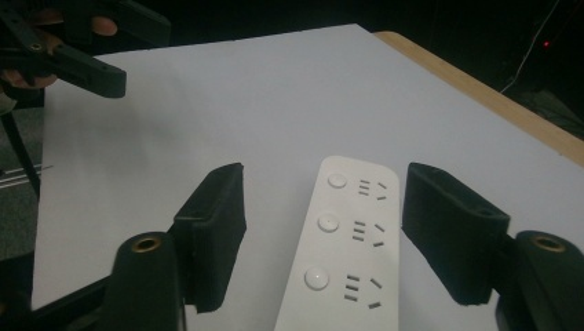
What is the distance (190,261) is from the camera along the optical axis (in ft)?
0.220

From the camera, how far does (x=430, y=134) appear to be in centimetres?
35.8

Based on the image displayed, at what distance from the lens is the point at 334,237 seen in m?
0.207

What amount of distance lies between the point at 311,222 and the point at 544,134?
1.212 ft

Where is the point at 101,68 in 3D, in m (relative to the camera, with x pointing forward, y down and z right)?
(0.194, -0.063, -0.124)

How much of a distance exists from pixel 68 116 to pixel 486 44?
1883 millimetres

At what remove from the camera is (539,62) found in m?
1.583

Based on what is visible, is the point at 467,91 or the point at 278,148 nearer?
the point at 278,148

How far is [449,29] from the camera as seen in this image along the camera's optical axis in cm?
158.4

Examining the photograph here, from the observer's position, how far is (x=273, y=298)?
206 mm

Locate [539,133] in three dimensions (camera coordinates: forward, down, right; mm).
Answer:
(389, -42, 325)

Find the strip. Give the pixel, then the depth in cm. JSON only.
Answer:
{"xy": [347, 242], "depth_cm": 20.6}

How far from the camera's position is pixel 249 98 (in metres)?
0.378

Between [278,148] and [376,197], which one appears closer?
[376,197]

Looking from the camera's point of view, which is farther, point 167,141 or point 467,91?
point 467,91

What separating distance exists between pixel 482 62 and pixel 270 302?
189.5cm

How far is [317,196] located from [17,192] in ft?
4.570

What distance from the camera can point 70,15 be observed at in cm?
23.3
